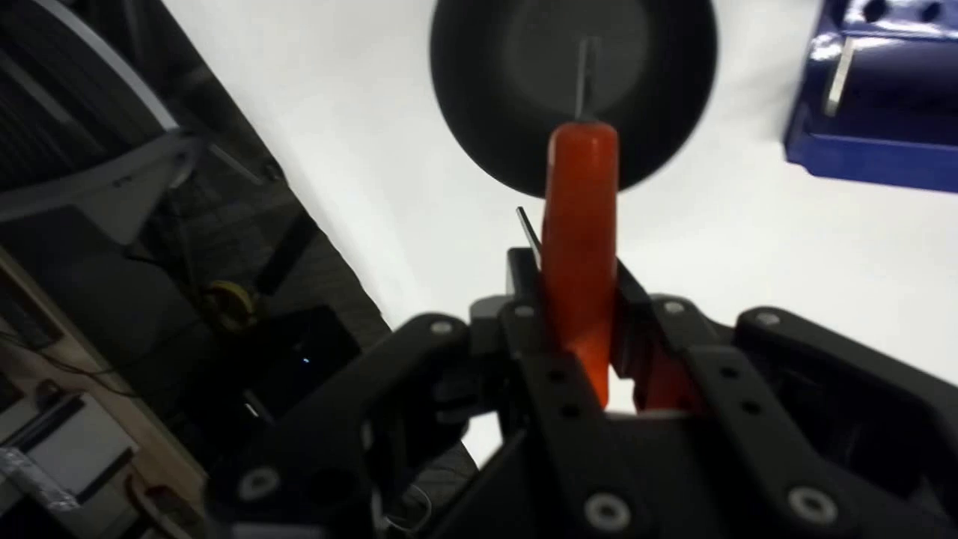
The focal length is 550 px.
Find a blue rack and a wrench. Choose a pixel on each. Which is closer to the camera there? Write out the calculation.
Blue rack: at (898, 98), depth ≈ 33.9 cm
Wrench: at (583, 198), depth ≈ 14.5 cm
Compare the depths: 14.5 < 33.9
Answer: wrench
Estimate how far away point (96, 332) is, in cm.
152.5
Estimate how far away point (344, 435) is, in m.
0.09
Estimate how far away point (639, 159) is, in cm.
38.3
